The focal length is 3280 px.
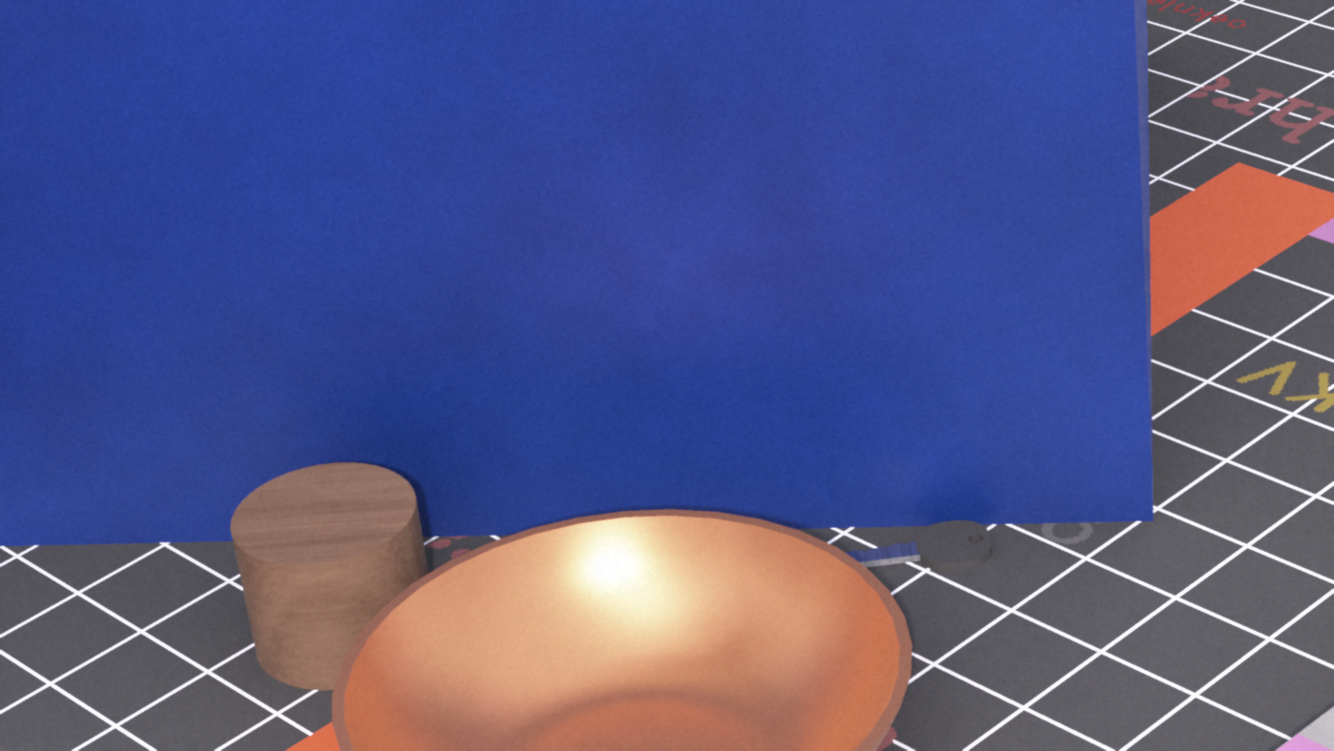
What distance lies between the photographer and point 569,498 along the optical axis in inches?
35.05

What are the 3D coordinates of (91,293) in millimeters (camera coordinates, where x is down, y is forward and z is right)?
(-22, 875, -153)

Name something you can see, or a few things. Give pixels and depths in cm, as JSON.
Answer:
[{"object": "cylinder", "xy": [323, 563], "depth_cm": 82.5}]

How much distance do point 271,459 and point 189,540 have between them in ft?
0.125

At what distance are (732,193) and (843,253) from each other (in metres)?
0.033

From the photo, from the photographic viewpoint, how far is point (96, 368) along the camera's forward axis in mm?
887

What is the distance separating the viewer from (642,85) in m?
0.823

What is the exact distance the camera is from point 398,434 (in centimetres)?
88.6

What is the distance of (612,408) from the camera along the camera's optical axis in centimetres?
87.4

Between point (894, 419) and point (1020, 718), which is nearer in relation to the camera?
point (1020, 718)

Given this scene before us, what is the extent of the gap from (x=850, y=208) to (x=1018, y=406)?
7.2 centimetres

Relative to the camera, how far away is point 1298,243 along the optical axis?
992 mm

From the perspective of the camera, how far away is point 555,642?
2.720 feet

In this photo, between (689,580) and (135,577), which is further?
(135,577)

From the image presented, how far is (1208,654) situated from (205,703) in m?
0.256

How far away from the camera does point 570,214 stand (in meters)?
0.845

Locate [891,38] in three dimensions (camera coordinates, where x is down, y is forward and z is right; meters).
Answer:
(-0.083, 0.808, 0.055)
